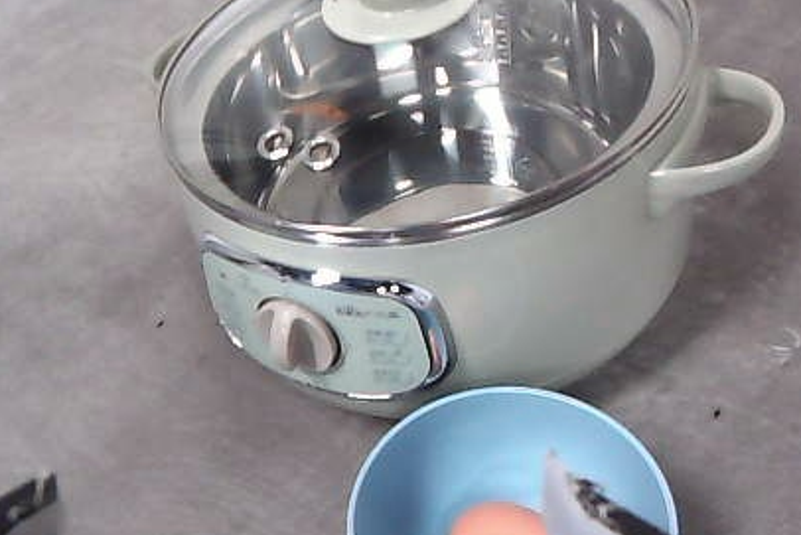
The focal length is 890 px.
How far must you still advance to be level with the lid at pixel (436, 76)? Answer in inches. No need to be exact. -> Around 15 inches to go.
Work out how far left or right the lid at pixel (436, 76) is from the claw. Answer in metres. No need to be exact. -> Close to 0.07 metres right.
